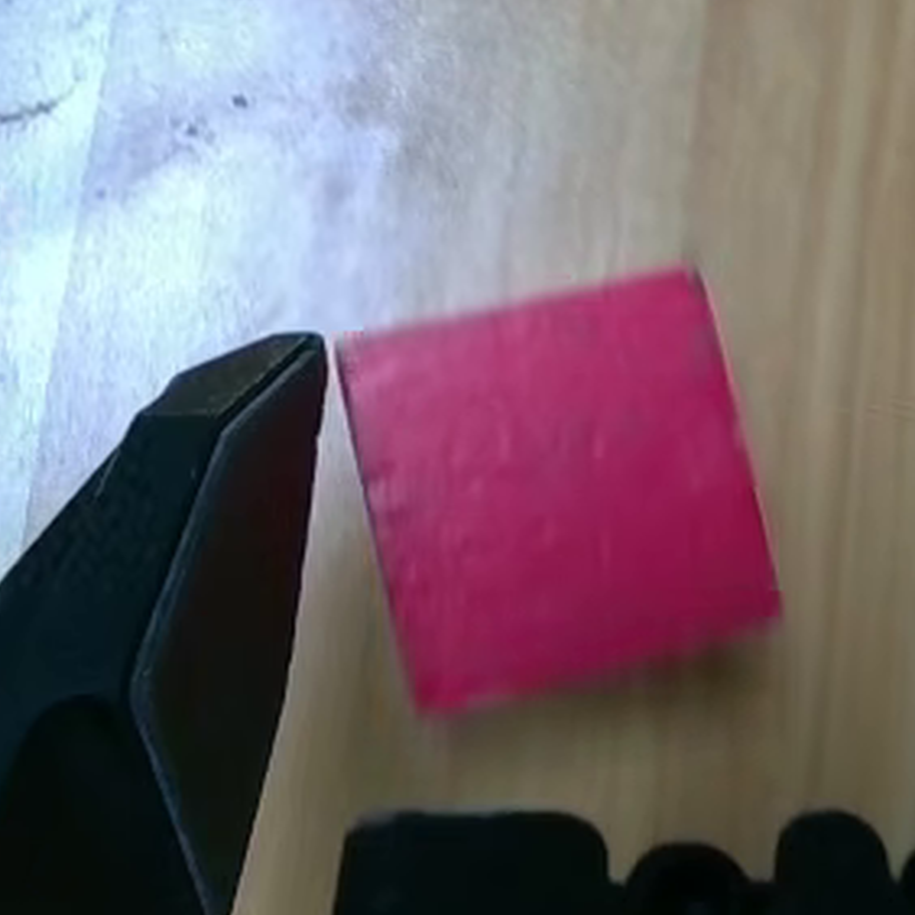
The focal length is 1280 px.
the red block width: 38 millimeters
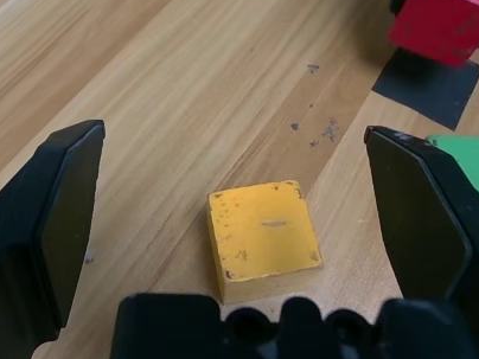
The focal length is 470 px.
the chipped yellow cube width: 40 millimeters
